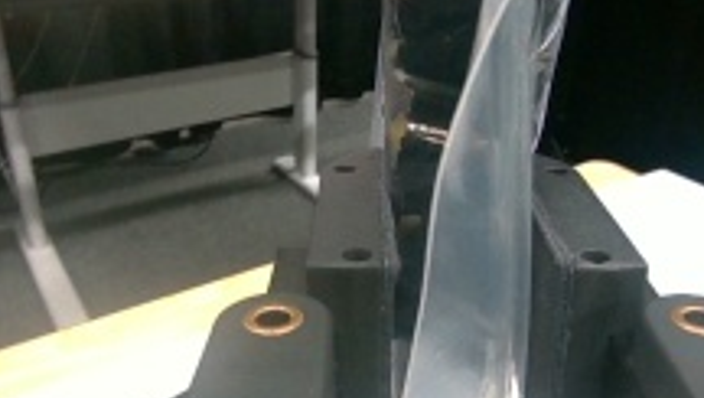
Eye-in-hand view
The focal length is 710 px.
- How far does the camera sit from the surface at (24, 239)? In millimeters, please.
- 1759 mm.
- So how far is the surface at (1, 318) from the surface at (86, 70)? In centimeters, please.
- 75.7 cm.
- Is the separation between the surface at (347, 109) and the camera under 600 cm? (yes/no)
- Yes.
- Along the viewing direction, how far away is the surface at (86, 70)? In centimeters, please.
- 200.5 cm.
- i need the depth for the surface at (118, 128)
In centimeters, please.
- 181.1 cm.
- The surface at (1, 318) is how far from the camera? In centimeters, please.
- 155.4 cm.
